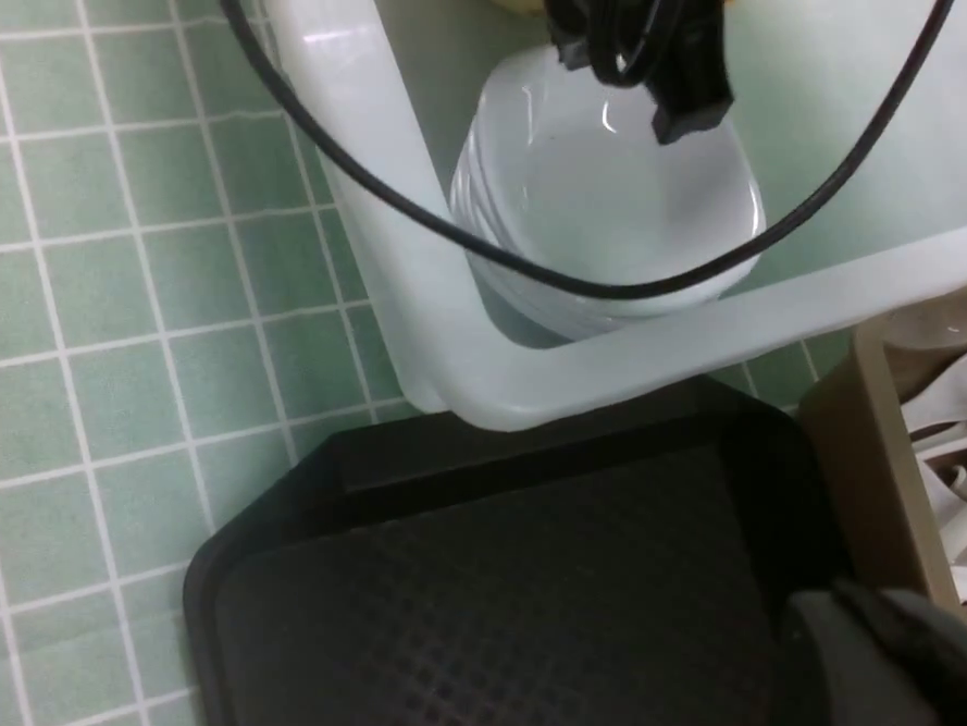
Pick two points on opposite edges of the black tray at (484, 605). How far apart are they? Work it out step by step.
True size ≈ 30.0 cm
Edges: (186, 581), (831, 581)
Size in pixels = 831 - 186 = 645 px
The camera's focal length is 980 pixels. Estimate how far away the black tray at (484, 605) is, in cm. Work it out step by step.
Distance from the camera = focal length * true size / size in pixels = 980 * 30.0 / 645 = 45.6 cm
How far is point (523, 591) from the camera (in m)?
0.434
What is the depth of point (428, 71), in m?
0.483
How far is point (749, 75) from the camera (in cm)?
55.5
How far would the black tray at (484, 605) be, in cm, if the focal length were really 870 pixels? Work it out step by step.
Distance from the camera = focal length * true size / size in pixels = 870 * 30.0 / 645 = 40.5 cm
